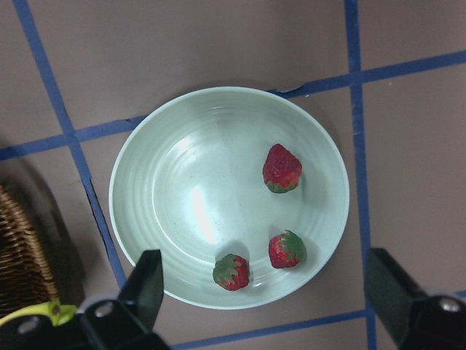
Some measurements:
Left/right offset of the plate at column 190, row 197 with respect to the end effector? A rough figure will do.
Estimate: 2 in to the left.
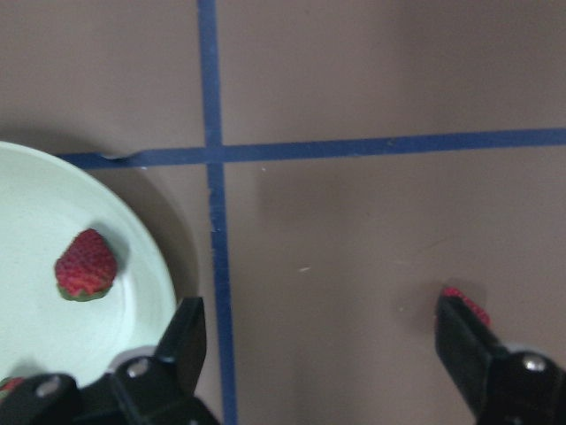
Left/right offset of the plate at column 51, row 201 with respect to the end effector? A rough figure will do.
Estimate: 6 in to the left.
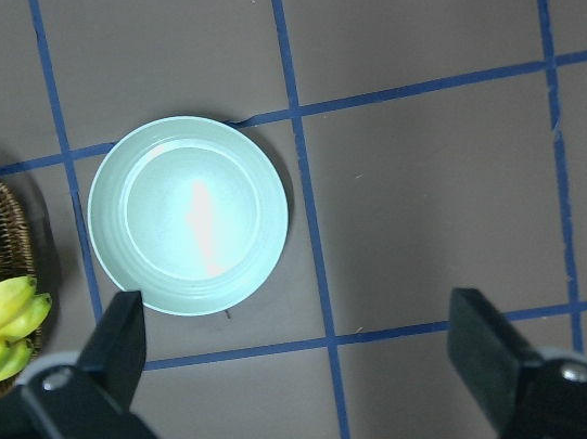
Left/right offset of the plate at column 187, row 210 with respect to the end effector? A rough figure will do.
Estimate: 4 in to the left.
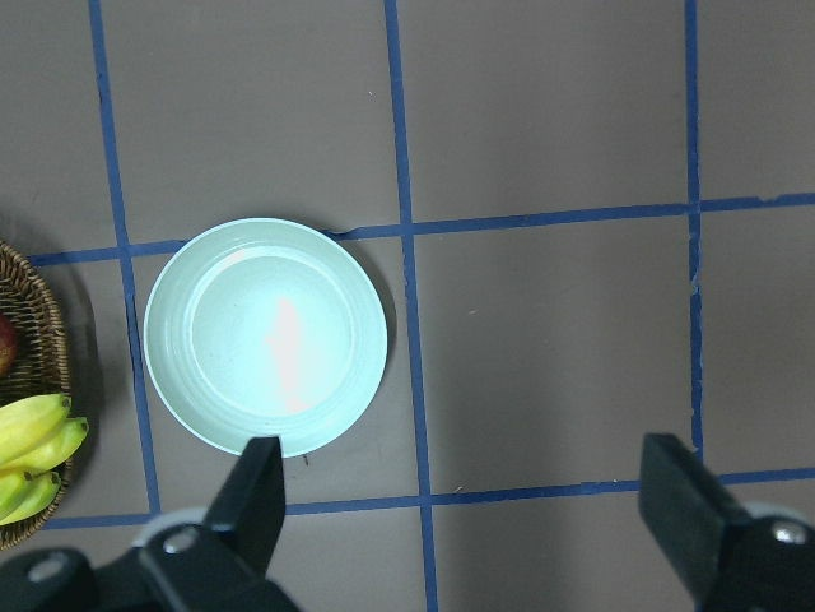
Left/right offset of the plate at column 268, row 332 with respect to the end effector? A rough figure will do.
Estimate: 6 in to the left.
